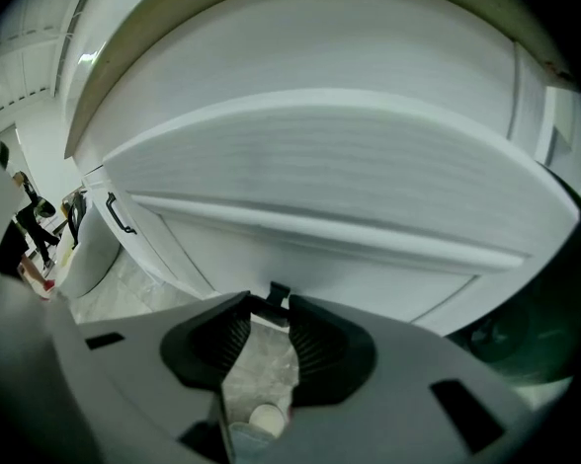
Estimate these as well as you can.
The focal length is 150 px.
Estimate the distance between the camera and the point at [159, 107].
=> It's about 7.4 centimeters away.
how far away is the point at [219, 105] from the point at [208, 108]
=> It comes to 0.9 centimeters.
Is the point at [219, 105] or is the point at [147, 300] the farther one from the camera?
=> Farther: the point at [147, 300]
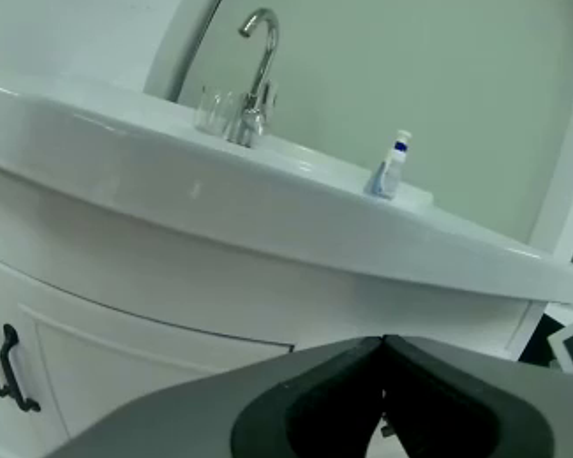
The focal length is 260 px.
Estimate the distance between the camera and the point at [293, 66].
=> It's about 71.5 centimeters away.
how far away is the point at [235, 282] from the point at [531, 178]
=> It comes to 131.4 centimeters.
Is the point at [531, 178] or is the point at [316, 302] the farther one from the camera?
=> Farther: the point at [531, 178]
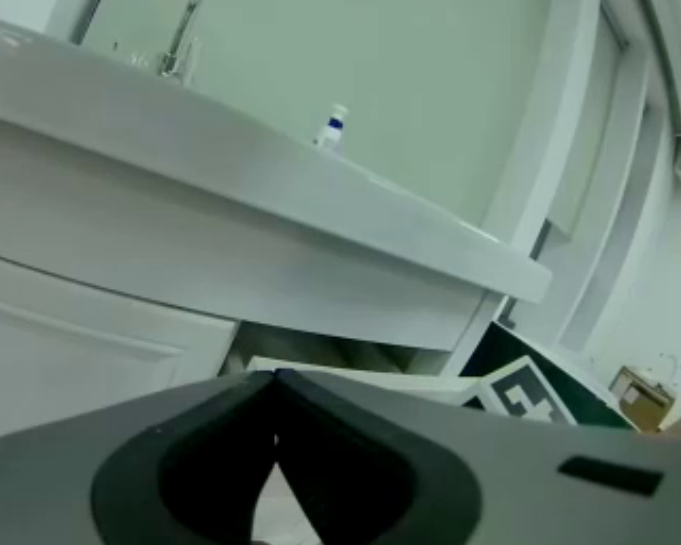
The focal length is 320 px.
Estimate the distance between the camera and the cabinet @ [20, 324].
=> It's about 15.9 centimeters away.
how far away is the cabinet @ [20, 324] from the point at [407, 328]
=> It comes to 34.6 centimeters.
Is the point at [203, 11] or is the point at [439, 60] the farther one from the camera?
=> Farther: the point at [439, 60]
